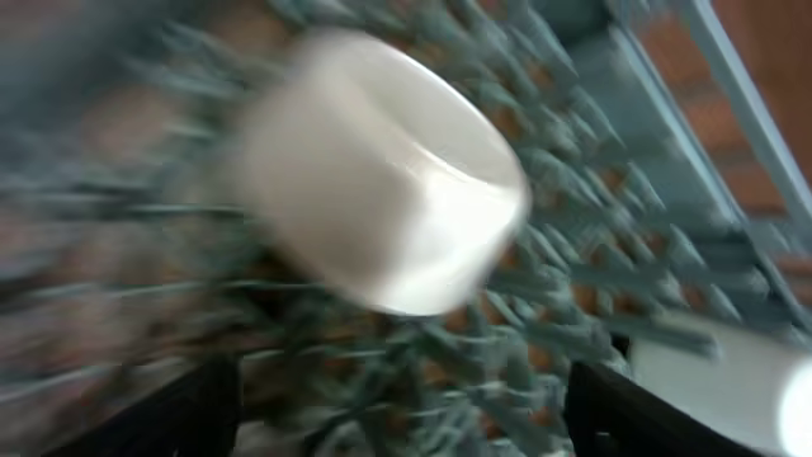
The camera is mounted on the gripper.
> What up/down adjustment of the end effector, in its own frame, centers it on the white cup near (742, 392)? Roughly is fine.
Down by 0.11 m
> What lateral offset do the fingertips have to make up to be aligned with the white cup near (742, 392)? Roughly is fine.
Right by 0.19 m
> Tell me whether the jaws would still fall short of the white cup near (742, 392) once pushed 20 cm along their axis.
No
